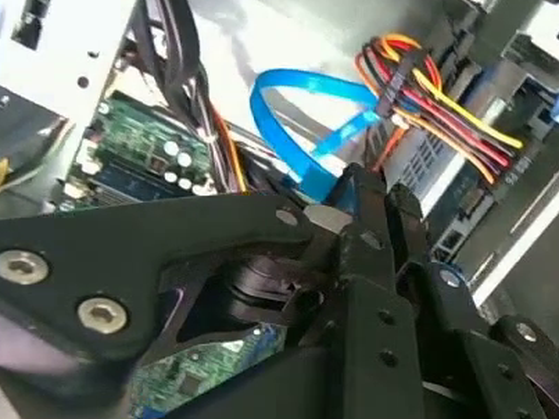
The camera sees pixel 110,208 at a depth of 90 millimetres.
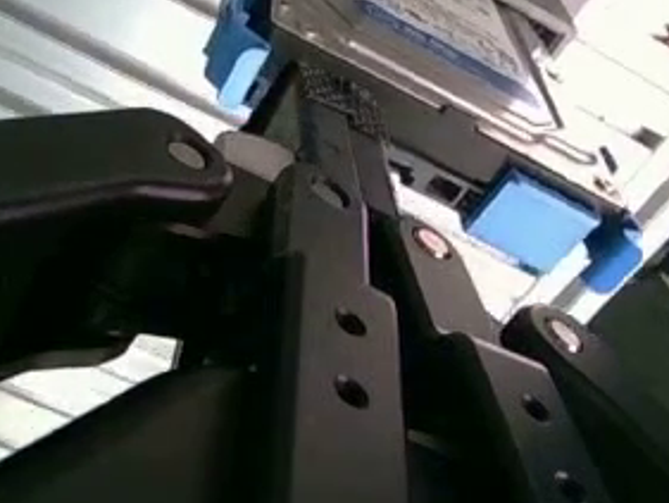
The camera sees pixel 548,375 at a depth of 105 millimetres.
